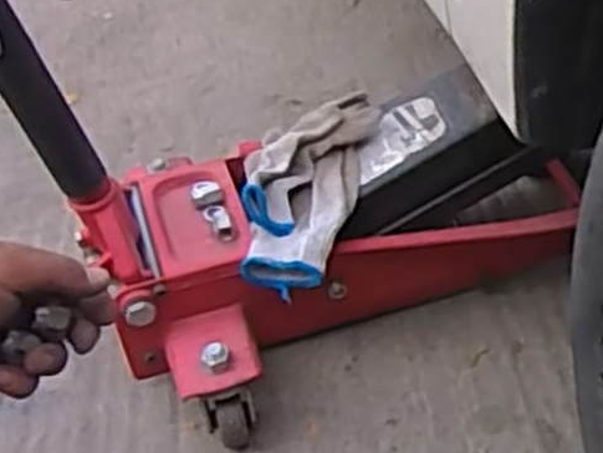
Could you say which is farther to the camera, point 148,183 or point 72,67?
point 72,67

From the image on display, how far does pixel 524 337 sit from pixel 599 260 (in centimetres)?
41.4

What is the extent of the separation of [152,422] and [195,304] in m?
0.13

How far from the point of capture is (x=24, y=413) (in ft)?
3.17

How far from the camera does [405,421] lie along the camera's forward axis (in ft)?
3.02

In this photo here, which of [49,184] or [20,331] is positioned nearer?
[20,331]

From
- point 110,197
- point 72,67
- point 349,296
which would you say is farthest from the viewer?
point 72,67

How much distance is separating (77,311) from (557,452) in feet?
1.64

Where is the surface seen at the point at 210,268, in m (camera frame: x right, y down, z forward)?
(-0.081, 0.038, 0.885)

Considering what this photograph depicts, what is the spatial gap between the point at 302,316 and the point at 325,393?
81mm

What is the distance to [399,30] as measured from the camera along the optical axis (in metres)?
1.39

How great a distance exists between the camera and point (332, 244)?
87.3 cm

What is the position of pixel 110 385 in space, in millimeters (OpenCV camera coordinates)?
(-192, 161, 998)

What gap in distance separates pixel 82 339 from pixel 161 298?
0.29 metres

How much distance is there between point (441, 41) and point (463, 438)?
0.69 m

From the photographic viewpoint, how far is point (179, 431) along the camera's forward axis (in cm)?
93.1

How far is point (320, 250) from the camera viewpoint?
2.812 ft

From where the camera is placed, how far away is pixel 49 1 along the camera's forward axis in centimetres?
149.6

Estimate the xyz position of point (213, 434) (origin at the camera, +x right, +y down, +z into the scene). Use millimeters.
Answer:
(-82, 198, 922)

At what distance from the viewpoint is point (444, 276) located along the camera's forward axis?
100.9 cm

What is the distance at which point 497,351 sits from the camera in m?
0.97

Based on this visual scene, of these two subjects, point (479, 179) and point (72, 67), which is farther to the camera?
point (72, 67)

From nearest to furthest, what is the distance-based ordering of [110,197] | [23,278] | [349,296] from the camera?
1. [23,278]
2. [110,197]
3. [349,296]
